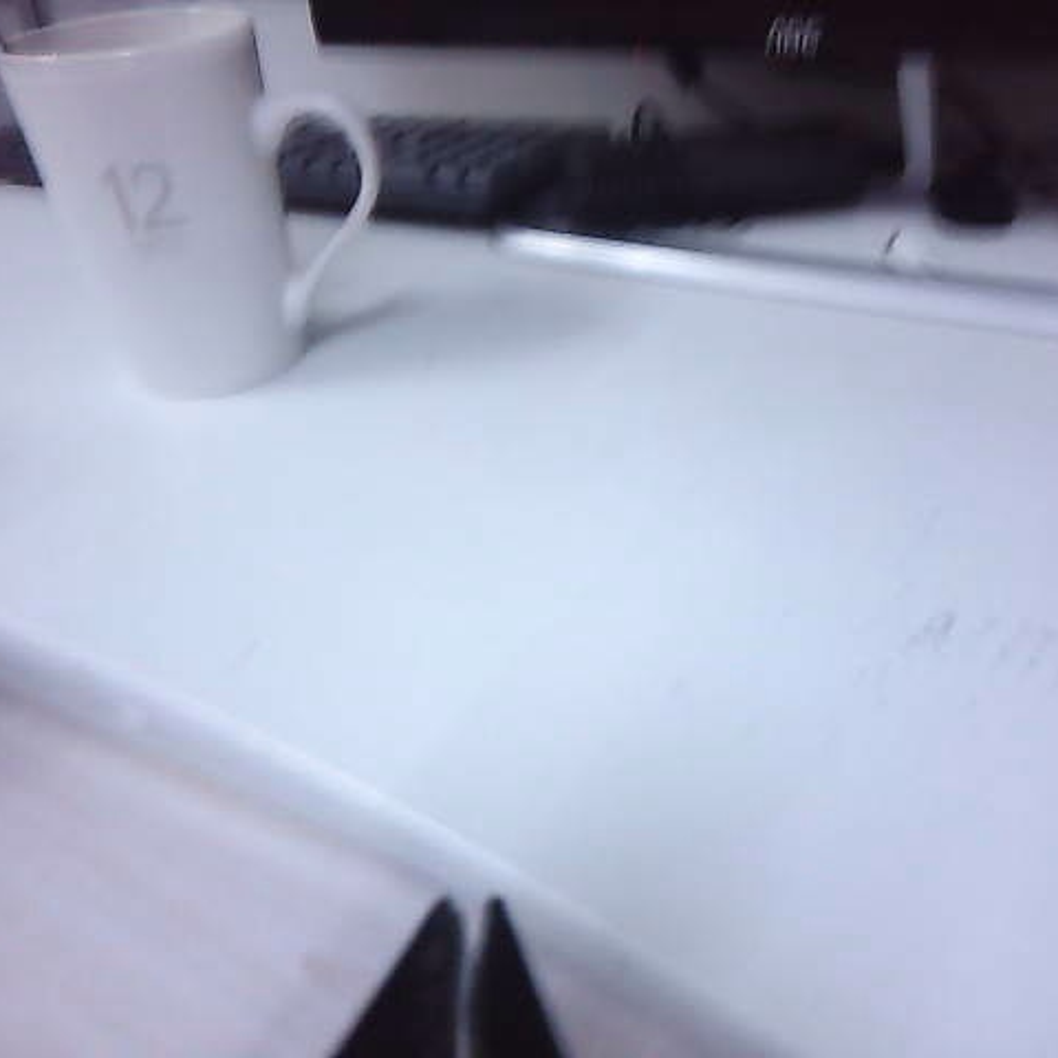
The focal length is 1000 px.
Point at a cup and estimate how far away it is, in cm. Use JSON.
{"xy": [153, 133], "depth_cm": 32.6}
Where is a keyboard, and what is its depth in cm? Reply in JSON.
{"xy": [452, 170], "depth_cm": 51.8}
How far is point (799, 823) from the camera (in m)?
0.205
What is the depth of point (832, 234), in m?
0.477
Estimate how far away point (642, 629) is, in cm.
25.8
